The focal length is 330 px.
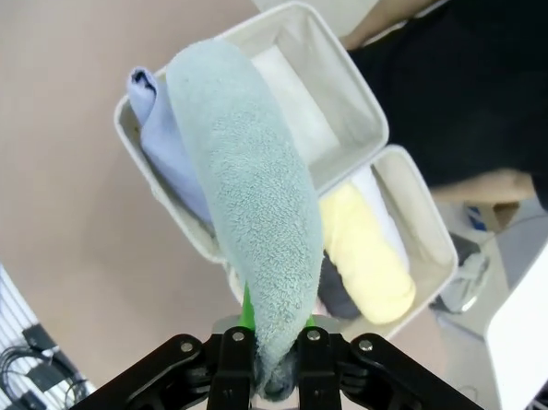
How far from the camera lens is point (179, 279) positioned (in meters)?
0.492

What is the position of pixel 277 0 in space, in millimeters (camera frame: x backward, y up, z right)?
(-1369, 956, 18)

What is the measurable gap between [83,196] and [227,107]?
42.6cm

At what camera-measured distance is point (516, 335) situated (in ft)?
2.414

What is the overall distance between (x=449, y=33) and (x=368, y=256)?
34.8 cm

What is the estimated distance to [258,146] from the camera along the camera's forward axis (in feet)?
0.392

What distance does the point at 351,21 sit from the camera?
146.1 cm

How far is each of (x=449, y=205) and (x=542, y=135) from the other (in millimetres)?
1486

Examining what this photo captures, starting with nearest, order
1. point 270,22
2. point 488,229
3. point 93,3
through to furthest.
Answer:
point 270,22 → point 93,3 → point 488,229

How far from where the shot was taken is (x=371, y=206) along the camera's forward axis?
1.523 ft

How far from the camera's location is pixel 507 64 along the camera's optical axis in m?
0.331

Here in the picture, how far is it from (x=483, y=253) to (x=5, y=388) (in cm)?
167.3

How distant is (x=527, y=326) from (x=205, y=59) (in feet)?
3.547

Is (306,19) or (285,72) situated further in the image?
(285,72)

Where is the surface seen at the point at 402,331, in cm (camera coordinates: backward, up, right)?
(-59.6, -24.8, 25.4)

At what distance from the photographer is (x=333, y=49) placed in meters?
0.396

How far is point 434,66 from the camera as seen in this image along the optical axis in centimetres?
45.3

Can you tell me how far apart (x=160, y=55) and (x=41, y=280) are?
0.406 meters

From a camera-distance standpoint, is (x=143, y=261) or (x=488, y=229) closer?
(x=143, y=261)

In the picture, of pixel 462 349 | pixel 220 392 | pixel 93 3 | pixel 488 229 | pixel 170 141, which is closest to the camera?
pixel 220 392

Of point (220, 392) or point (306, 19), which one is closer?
point (220, 392)

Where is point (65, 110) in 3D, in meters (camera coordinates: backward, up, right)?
(-0.434, 0.147, -0.320)

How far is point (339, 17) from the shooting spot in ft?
4.744
